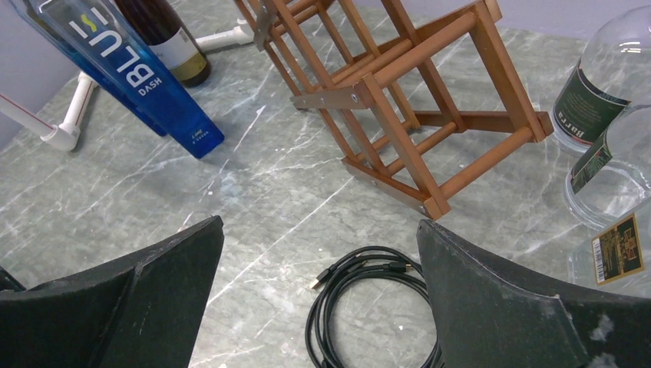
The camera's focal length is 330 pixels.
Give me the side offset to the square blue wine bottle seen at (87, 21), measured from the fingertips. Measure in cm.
25.0 to the left
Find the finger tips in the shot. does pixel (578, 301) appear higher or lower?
lower
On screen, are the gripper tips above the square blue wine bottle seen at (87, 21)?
no
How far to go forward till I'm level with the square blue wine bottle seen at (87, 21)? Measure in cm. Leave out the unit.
26.7
